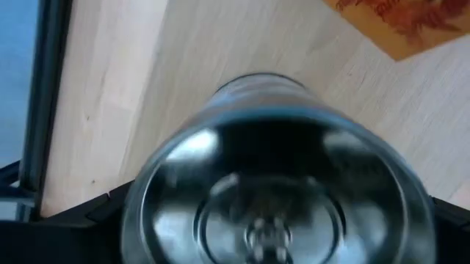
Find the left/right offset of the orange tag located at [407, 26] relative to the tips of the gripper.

Right: 3.9 cm

